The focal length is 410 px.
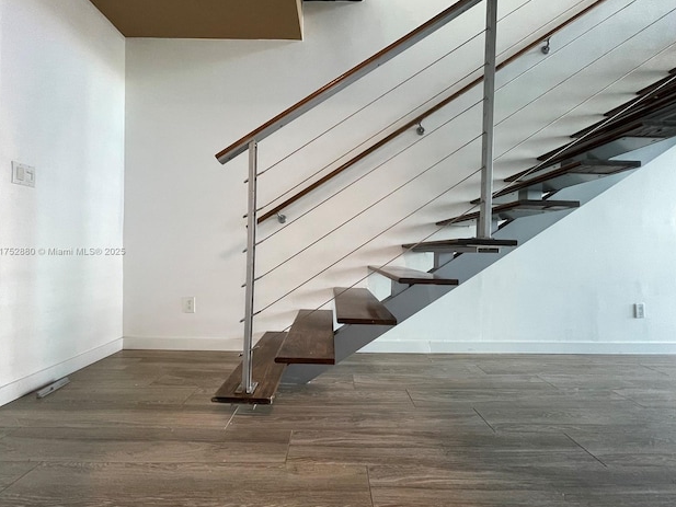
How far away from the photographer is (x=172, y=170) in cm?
261

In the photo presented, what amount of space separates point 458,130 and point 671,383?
1765 mm

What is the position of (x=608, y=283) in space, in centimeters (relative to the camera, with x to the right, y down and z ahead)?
(173, 19, 263)

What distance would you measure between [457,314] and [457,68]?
1571 millimetres

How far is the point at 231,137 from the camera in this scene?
2.60 m

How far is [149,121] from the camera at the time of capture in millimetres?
2617

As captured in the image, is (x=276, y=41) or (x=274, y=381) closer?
(x=274, y=381)

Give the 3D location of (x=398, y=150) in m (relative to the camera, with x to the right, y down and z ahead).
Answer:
(0.38, -0.66, 2.60)

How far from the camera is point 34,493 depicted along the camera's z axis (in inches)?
42.8

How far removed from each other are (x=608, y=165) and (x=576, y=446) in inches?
42.6

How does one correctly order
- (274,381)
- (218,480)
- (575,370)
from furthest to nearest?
(575,370), (274,381), (218,480)

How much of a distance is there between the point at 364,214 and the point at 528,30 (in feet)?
5.19

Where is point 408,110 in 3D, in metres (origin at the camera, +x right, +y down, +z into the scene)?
(0.44, -0.91, 2.60)

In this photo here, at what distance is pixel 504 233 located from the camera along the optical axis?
75.9 inches

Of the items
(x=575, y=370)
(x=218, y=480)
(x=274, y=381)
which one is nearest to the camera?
(x=218, y=480)

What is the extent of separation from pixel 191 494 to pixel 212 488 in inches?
2.1

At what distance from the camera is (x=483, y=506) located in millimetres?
1067

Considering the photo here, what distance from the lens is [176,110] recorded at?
2614 mm

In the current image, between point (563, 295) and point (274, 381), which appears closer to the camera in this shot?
point (274, 381)

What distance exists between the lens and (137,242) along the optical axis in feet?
8.58

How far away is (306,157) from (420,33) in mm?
1185

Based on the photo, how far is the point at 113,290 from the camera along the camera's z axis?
2522 millimetres

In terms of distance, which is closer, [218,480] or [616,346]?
[218,480]
